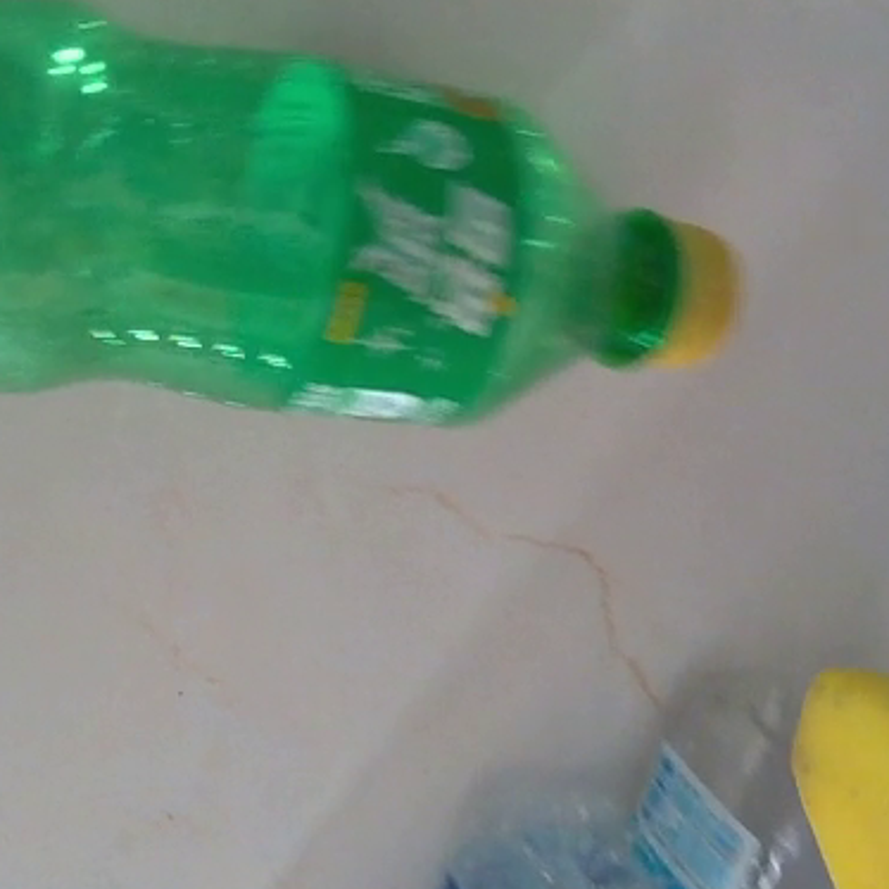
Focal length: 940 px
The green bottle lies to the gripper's left.
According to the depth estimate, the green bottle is 131 mm from the camera.
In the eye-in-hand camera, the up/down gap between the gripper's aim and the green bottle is 33 mm up.
